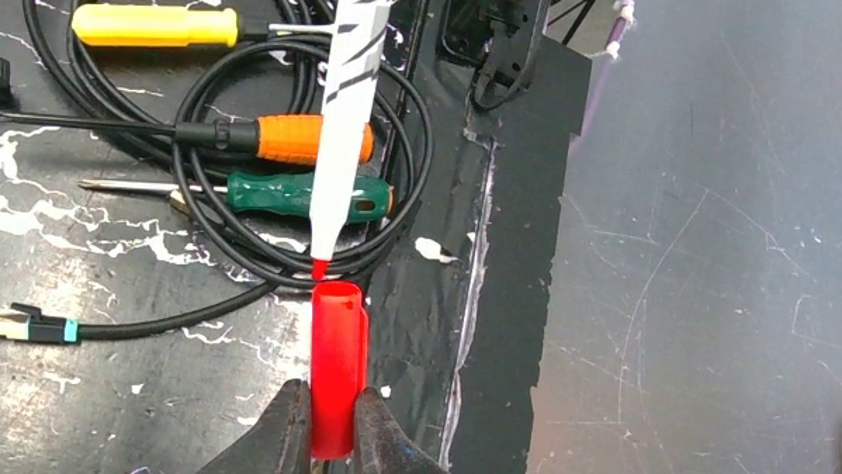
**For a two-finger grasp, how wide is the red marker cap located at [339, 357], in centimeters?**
I'd estimate 1.3 cm.

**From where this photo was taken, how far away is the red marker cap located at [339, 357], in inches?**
Close to 5.4 in.

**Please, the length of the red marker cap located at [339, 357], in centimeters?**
Best guess, 4.2 cm.

